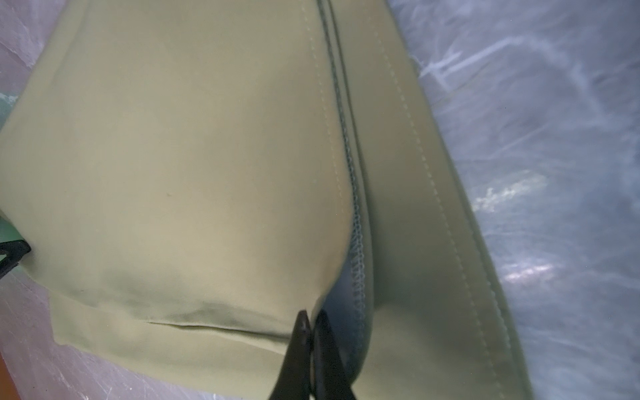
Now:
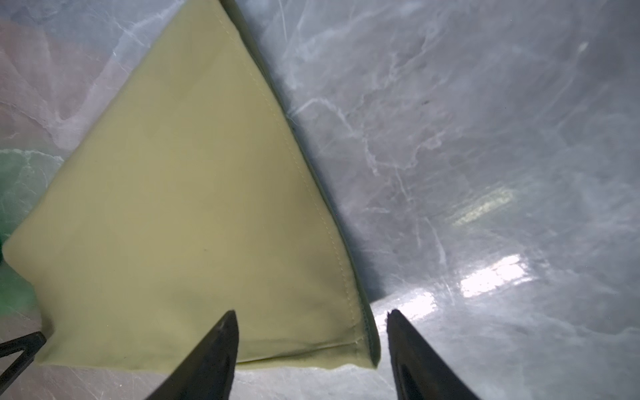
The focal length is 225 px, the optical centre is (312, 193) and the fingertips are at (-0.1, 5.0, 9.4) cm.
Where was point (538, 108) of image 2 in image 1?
out of view
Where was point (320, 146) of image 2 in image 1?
[504, 138]
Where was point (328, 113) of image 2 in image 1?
[543, 71]
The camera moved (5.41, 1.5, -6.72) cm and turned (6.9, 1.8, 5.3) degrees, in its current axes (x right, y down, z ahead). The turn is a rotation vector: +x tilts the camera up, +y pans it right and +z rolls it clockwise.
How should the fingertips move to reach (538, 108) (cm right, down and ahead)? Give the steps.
Match in image 1: out of view, so can't triangulate
Depth by eye: about 10.4 cm
Right of the camera: about 10.5 cm
Down from the camera: about -3.7 cm
From the fingertips = (right, down, depth) - fingertips = (10.5, -3.7, 10.4) - (-0.1, 5.0, 9.4) = (10.6, -8.7, 1.0) cm
Would the fingertips close on that exact spot? no
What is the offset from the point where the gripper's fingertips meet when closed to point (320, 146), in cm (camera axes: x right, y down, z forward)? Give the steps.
Match in image 1: (504, 138)
Lens distortion: small
Corrected for the turn = (504, 138) rotated by (-6.9, -1.8, -5.3) degrees = (483, 151)
Parallax in x = 483 - 320 = 163 px
Pixels from centre = 483 - 312 = 171 px
Depth = (focal length * move right - pixels from centre * move ahead) / parallax = (225 * 5.41 - 171 * (-6.72)) / 163 = (1217.25 - (-1149.12)) / 163 = 2366.37 / 163 = 14.5 cm
Right of the camera = (x - centre x) * depth / focal length = (320 - 312) * 14.5 / 225 = 0.5 cm
Down from the camera = (y - centre y) * depth / focal length = (146 - 193) * 14.5 / 225 = -3.0 cm
From the fingertips = (right, down, depth) - fingertips = (0.5, -3.0, 14.5) - (-0.1, 5.0, 9.4) = (0.6, -8.0, 5.1) cm
Would the fingertips close on that exact spot? no
